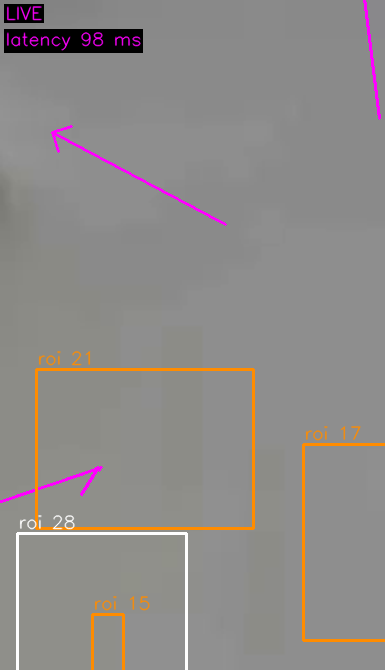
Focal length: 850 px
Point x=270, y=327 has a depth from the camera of 72.4 centimetres.
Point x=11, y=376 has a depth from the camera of 73.9 centimetres.
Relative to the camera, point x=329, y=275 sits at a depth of 72.9 centimetres.
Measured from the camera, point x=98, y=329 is 74.0 centimetres away.
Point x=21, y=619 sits 68.6 centimetres from the camera.
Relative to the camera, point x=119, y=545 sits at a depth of 69.3 centimetres.
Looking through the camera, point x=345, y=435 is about 69.6 centimetres away.
